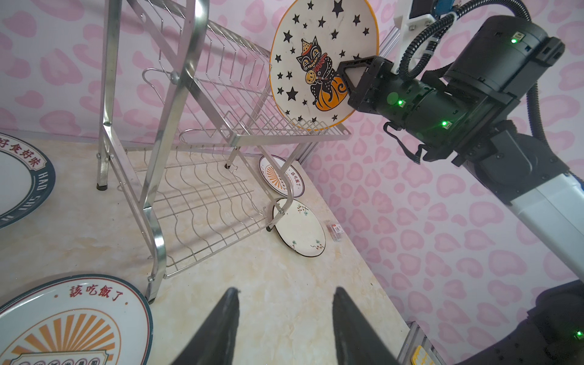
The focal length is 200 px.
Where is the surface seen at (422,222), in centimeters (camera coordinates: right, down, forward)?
(46.4, 12.6, 68.5)

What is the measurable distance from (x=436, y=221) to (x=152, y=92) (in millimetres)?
877

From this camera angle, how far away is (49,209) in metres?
0.33

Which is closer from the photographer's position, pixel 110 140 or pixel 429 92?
pixel 429 92

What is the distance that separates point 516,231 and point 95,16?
1.03 meters

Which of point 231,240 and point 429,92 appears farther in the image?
point 231,240

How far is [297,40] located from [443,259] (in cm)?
72.9

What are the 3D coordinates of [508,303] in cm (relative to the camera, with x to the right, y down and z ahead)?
(61.1, 30.7, 55.4)

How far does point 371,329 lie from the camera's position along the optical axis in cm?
6.8

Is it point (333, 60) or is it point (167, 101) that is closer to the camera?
point (167, 101)

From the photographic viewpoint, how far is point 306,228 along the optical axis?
67.5cm

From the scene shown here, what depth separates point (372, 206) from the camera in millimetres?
794

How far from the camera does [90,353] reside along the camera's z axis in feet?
0.86

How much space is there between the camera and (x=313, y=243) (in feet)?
2.10

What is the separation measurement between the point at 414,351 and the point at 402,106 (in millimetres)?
680

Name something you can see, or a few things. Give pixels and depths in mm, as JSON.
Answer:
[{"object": "small red packet", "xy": [336, 228], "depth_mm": 738}, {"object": "star-and-cat plate", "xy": [315, 63], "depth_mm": 352}]

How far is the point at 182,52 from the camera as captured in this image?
15.9 cm

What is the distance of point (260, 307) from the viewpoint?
0.43 meters
